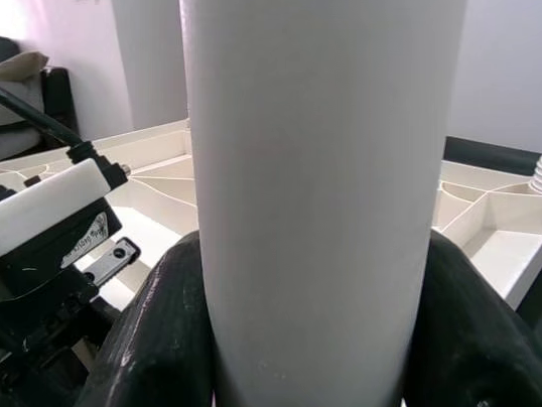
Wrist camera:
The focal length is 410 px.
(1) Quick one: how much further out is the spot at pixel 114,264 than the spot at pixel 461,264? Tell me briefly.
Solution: About 12.6 centimetres.
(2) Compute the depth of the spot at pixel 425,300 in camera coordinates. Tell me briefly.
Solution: About 6.4 centimetres.
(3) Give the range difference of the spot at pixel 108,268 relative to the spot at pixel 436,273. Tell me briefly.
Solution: I'd say 12.4 centimetres.
